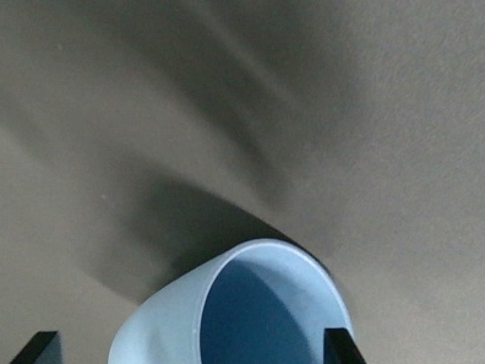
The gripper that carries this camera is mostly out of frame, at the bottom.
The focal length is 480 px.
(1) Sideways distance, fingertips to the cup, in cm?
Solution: Right by 0.6 cm
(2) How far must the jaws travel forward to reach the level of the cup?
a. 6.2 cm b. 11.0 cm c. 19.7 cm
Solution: a.
